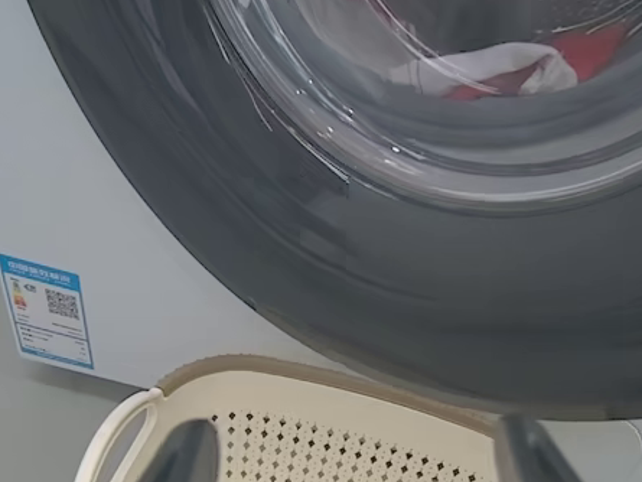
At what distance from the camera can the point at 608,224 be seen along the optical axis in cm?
37.7

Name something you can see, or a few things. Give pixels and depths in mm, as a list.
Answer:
- clothes (497, 71): 415 mm

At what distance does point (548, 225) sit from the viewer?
385mm

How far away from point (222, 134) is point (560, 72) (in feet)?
0.633

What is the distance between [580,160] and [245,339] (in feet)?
0.888

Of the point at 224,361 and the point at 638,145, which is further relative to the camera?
the point at 224,361

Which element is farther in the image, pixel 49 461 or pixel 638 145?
pixel 49 461

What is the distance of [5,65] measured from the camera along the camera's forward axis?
445 millimetres

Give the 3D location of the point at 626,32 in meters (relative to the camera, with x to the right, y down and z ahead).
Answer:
(0.166, -0.112, 0.395)

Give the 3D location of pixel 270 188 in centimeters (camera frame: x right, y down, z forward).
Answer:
(-2.8, -3.0, 42.3)

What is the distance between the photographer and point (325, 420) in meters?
0.497

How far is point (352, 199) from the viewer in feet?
1.356

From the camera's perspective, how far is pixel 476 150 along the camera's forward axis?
0.421 metres

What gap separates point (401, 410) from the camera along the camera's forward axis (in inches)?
18.77

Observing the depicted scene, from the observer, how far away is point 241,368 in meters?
0.491

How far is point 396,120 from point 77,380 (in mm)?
349

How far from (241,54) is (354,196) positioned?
10.2 centimetres

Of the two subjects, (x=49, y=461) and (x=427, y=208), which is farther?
(x=49, y=461)
